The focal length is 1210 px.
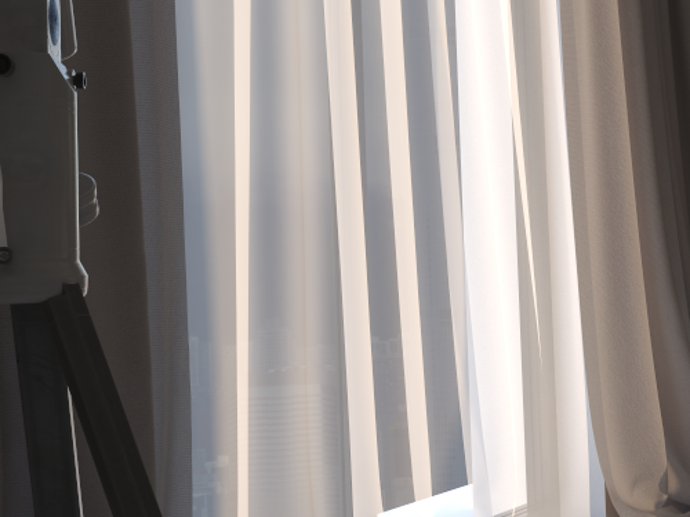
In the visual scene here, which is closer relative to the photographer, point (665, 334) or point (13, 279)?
point (13, 279)

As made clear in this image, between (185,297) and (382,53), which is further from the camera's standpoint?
(382,53)

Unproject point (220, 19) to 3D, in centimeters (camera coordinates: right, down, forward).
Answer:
(-22, -42, 212)

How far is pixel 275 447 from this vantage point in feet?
7.43

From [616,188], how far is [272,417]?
139 cm

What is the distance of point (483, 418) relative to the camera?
2.85 metres

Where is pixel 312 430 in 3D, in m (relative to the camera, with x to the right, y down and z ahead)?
(-0.06, 0.33, 2.36)

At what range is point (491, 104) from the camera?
2.90 m

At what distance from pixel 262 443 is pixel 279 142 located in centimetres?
55

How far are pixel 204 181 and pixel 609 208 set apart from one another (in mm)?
1493

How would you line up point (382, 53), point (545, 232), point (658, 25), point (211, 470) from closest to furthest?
point (211, 470), point (382, 53), point (545, 232), point (658, 25)

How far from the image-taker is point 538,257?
3095 mm

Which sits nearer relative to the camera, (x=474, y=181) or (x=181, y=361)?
(x=181, y=361)

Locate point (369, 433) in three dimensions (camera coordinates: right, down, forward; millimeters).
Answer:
(47, 337, 2372)

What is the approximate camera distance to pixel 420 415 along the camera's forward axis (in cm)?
252

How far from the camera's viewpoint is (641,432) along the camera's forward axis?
3263 millimetres

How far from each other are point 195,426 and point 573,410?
1.40 metres

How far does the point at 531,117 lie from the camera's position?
3.06 meters

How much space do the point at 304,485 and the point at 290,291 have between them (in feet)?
1.19

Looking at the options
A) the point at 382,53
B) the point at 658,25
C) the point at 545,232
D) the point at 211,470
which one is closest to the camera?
the point at 211,470

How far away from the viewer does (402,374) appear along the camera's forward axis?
250 cm

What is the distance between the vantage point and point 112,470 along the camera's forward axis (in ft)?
3.11

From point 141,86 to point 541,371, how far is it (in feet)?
4.96
